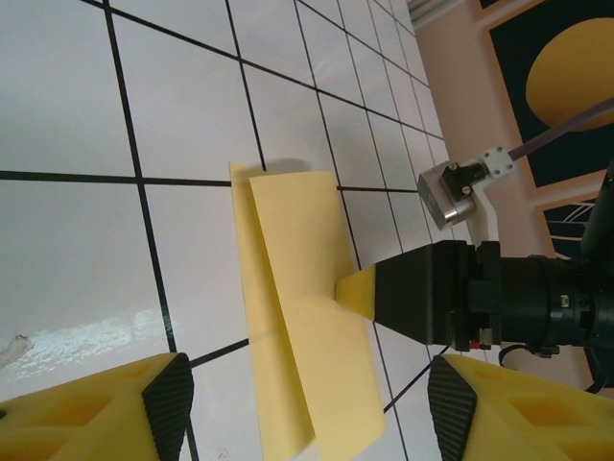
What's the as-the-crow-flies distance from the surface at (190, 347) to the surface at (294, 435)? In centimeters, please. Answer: 10
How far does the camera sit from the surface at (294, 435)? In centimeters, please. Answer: 24
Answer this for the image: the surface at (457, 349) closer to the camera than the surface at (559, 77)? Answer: Yes
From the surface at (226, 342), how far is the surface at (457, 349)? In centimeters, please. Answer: 14
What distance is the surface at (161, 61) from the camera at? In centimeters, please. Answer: 23
